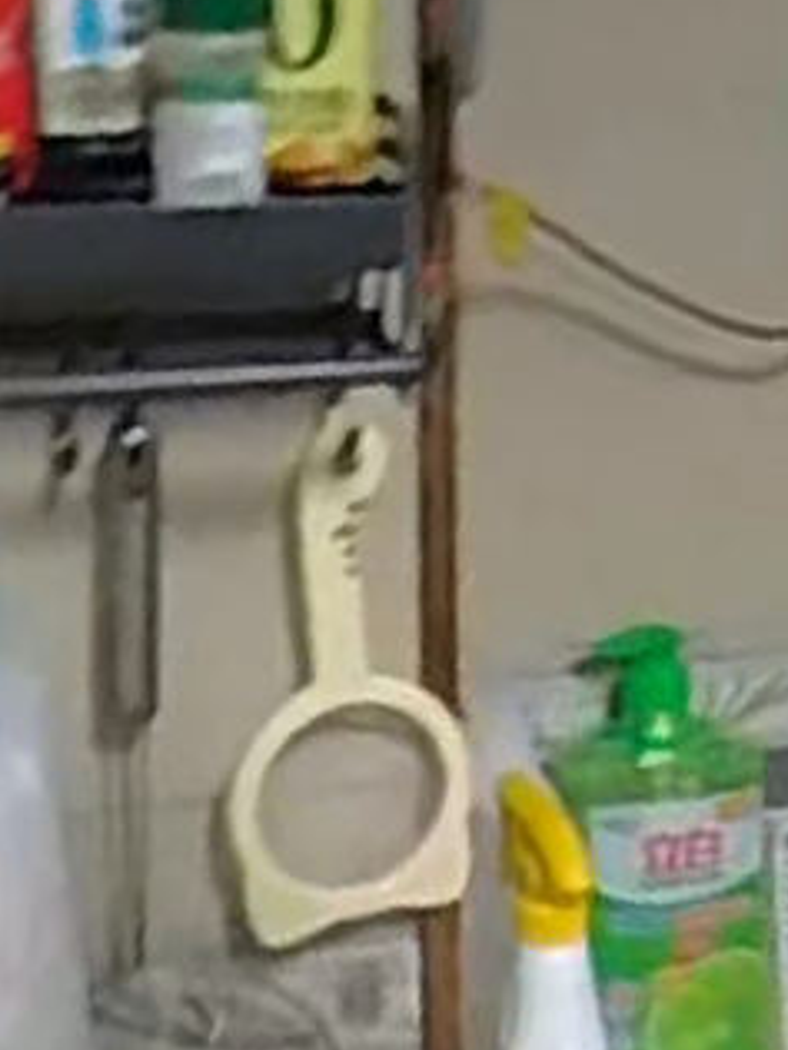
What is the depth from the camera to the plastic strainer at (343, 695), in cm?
88.0
